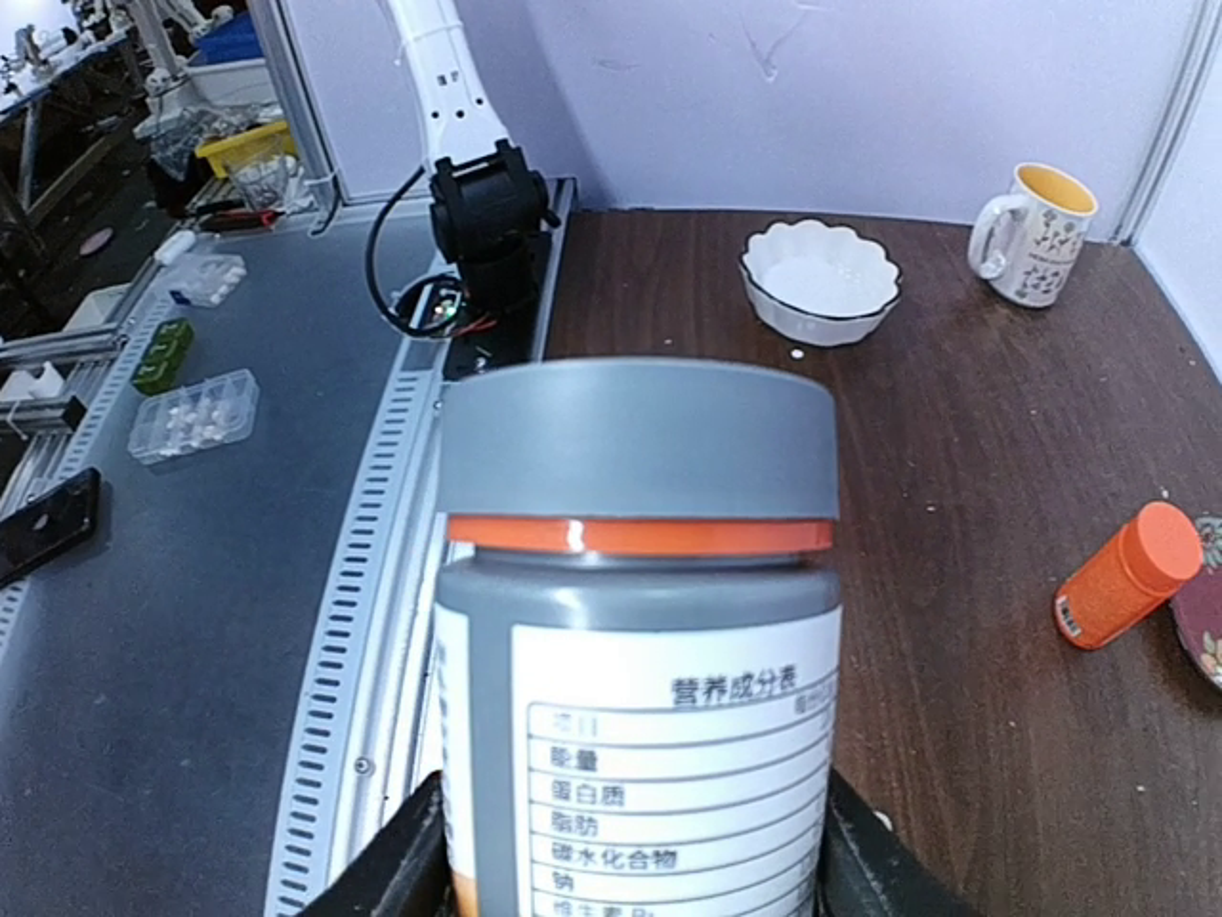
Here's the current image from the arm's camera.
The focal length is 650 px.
<question>Name the smaller of the two real objects: the cap at (617,438) or the mug.</question>
<answer>The cap.</answer>
<question>depth check: moving the orange bottle to the cap at (617,438), does it go closer to the camera or farther from it?</question>
<answer>Closer.</answer>
<question>To put the orange bottle at the mug, which way in the frame must it move? Answer with up or down.</question>
<answer>Up.</answer>
<question>In this wrist-camera shot, is the bowl at (821,281) to the right or the left of the mug?</question>
<answer>Left.</answer>
<question>Going by the photo, to move the orange bottle to where the cap at (617,438) is, would you go right or left?</question>
<answer>Left.</answer>
<question>Which way in the image, up or down, should the robot move the cap at (617,438) to put it at the bowl at (821,281)?</question>
<answer>Up.</answer>
<question>hey, quick one: if someone slid the bowl at (821,281) over to the cap at (617,438), would it be getting closer to the camera or farther from it?</question>
<answer>Closer.</answer>
